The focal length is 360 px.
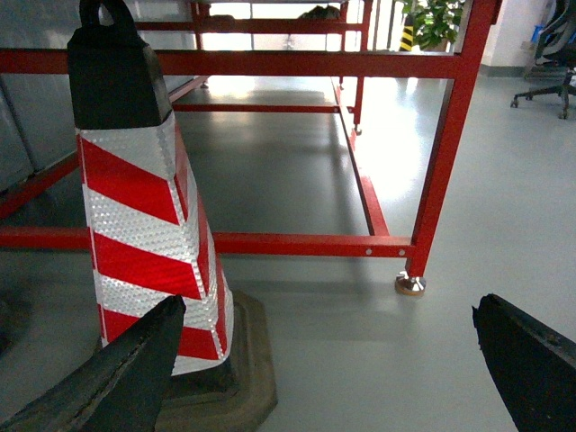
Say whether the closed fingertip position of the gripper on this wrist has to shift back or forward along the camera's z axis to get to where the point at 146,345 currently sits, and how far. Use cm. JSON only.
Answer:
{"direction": "back", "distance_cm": 2.6}

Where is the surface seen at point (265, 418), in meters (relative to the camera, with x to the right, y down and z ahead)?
(-0.051, 0.349, 0.637)

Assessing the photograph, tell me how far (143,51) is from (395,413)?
2.287ft

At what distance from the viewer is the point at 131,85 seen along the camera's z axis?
1.385 feet

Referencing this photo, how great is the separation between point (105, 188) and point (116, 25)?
0.631 feet

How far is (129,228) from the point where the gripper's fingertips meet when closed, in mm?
449

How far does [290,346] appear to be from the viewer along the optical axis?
0.78 meters

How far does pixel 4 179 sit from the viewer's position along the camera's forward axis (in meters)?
1.18

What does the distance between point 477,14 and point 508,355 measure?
2.258 ft

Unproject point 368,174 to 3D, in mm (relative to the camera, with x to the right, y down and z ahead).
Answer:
(243, -162, 1186)

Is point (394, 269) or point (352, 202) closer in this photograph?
point (394, 269)

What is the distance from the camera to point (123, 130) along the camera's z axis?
0.44 metres

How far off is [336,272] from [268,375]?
1.252ft

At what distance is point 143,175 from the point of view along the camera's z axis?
1.507 feet

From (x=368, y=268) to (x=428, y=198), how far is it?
11.96 inches

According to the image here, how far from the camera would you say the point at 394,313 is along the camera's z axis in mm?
862

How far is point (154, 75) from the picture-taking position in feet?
1.44

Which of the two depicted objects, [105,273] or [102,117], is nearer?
[102,117]

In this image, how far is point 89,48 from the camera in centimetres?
40.3

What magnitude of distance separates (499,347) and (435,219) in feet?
2.50

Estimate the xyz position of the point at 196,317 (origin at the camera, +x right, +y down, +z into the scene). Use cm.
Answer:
(-15.3, 14.7, 56.2)

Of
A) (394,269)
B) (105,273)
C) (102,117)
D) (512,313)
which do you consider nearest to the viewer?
(512,313)

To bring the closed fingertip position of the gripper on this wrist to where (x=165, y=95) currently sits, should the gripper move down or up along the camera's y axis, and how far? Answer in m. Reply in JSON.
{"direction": "up", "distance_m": 0.189}

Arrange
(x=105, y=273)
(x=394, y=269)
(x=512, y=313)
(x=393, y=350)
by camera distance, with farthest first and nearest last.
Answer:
(x=394, y=269) > (x=393, y=350) > (x=105, y=273) > (x=512, y=313)

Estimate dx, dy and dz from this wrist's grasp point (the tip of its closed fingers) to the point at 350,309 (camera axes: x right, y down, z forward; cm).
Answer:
(12.6, 18.5, 77.2)

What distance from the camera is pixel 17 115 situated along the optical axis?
121.7cm

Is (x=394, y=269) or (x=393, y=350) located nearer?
(x=393, y=350)
